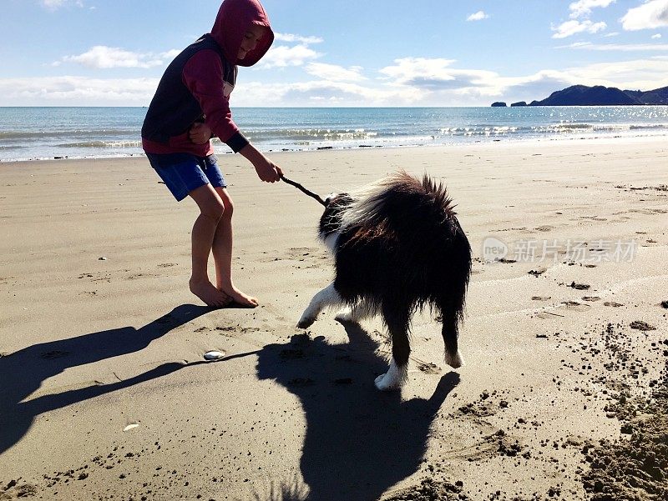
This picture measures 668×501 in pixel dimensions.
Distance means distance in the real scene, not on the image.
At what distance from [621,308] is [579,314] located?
304 millimetres

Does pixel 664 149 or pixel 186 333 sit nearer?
pixel 186 333

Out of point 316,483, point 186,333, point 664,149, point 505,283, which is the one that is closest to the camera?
point 316,483

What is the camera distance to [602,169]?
10.1 m

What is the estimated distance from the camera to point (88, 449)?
7.16ft

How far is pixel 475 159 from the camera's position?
12.6 meters

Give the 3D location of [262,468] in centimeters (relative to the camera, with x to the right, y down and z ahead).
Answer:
(-27, 83, 206)

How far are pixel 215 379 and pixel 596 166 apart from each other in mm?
10127

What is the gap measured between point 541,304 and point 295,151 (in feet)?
41.6

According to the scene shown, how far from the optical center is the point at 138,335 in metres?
3.28

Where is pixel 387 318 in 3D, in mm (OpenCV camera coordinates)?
(256, 327, 2607)

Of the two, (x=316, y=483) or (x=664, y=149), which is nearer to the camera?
(x=316, y=483)

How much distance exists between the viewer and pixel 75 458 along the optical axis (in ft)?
6.96

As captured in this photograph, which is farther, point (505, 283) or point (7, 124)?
point (7, 124)

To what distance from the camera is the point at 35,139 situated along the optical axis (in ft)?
65.8

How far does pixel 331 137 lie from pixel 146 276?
63.4 ft

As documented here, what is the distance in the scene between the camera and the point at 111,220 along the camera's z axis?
6133 millimetres

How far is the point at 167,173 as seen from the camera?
3586 millimetres

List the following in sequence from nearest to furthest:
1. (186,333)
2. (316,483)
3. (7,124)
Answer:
(316,483)
(186,333)
(7,124)

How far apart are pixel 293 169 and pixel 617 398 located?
8.93m

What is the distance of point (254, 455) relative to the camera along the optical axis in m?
2.14

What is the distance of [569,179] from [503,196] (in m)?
2.27

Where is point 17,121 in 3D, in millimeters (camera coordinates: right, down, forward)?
(-22153, -9072, 37781)
